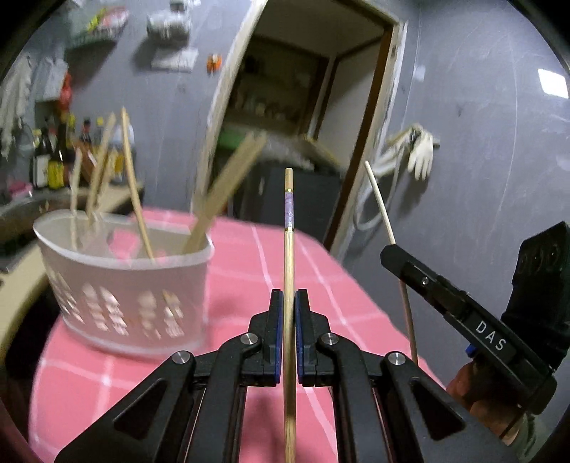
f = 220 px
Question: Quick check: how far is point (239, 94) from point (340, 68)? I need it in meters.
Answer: About 0.982 m.

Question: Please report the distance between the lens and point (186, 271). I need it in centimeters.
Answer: The depth is 15.7 cm.

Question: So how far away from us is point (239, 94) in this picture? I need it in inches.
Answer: Roughly 66.2 in.

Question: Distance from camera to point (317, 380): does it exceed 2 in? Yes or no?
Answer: yes

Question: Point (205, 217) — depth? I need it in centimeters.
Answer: Estimated at 17.8 cm.

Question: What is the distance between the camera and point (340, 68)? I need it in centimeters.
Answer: It's 151.6 cm away.

